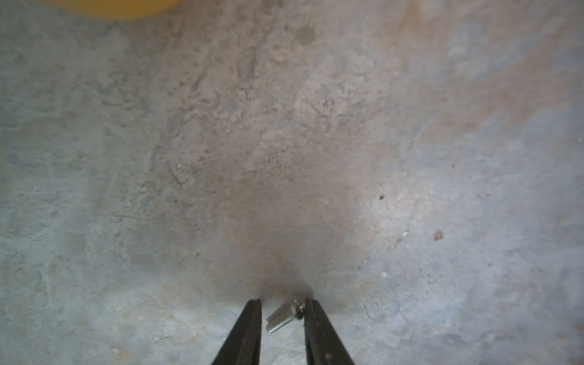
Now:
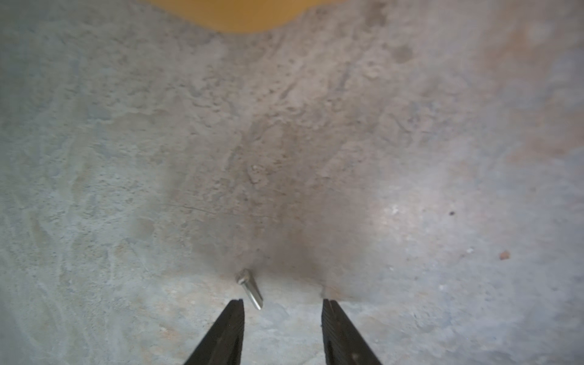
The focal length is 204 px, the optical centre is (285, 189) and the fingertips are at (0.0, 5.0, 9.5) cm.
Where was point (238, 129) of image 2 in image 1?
[154, 127]
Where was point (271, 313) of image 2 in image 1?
[223, 320]
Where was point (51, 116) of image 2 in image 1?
out of view
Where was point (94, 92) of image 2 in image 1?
out of view
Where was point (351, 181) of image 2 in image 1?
[278, 172]
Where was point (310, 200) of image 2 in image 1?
[241, 196]
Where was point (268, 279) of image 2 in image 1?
[213, 285]
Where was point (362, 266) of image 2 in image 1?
[304, 261]
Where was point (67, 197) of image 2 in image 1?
out of view
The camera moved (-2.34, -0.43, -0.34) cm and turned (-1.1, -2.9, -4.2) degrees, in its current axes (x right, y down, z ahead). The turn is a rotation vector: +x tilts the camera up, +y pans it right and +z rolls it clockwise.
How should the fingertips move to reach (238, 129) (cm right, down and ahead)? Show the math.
Match in image 1: (154, 127)
Lens distortion: small
Without the rotation = (154, 127) rotated by (1.1, 2.9, 4.2) degrees = (172, 116)
Parallax in x = 172 - 238 = -66 px
Pixels from centre = 172 - 285 = -113 px
Depth = (focal length * move right - pixels from centre * move ahead) / parallax = (204 * (-2.34) - (-113) * (-0.34)) / (-66) = (-477.36 - 38.42) / (-66) = -515.78 / (-66) = 7.8 cm
Right of the camera ≈ -1.8 cm
Down from the camera ≈ -2.1 cm
Offset = (right, down, depth) - fingertips = (-1.8, -2.1, 7.8) - (0.0, 5.0, 9.5) = (-1.8, -7.1, -1.7) cm
Between the fingers? no
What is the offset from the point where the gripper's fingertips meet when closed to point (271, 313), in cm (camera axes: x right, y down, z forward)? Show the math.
Match in image 1: (223, 320)
Lens distortion: small
Without the rotation = (223, 320) rotated by (1.1, 2.9, 4.2) degrees = (226, 308)
Parallax in x = 226 - 271 = -45 px
Pixels from centre = 226 - 285 = -59 px
Depth = (focal length * move right - pixels from centre * move ahead) / parallax = (204 * (-2.34) - (-59) * (-0.34)) / (-45) = (-477.36 - 20.06) / (-45) = -497.42 / (-45) = 11.1 cm
Right of the camera ≈ -0.8 cm
Down from the camera ≈ 6.4 cm
Offset = (right, down, depth) - fingertips = (-0.8, 6.4, 11.1) - (0.0, 5.0, 9.5) = (-0.8, 1.4, 1.6) cm
Between the fingers? maybe
